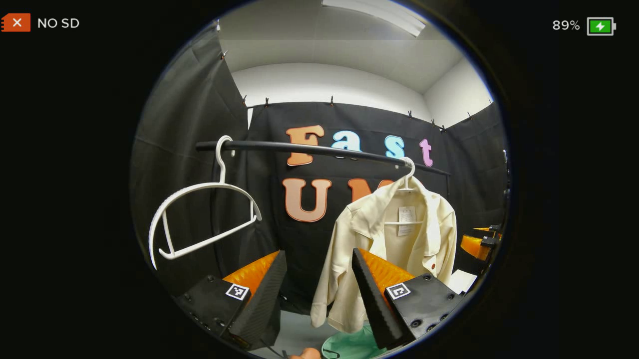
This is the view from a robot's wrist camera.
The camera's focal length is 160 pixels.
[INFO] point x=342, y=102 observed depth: 107.9 centimetres
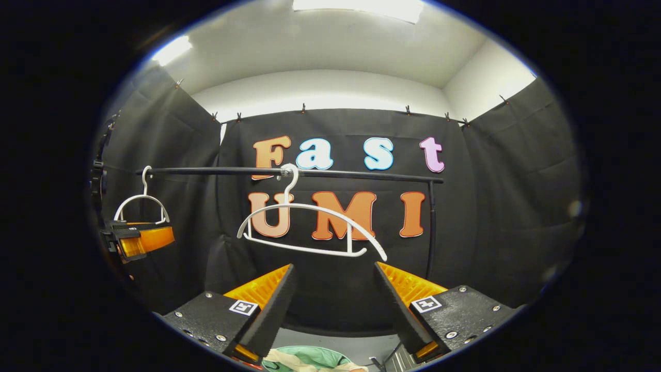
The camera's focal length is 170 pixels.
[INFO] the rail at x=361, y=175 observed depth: 39.7 centimetres
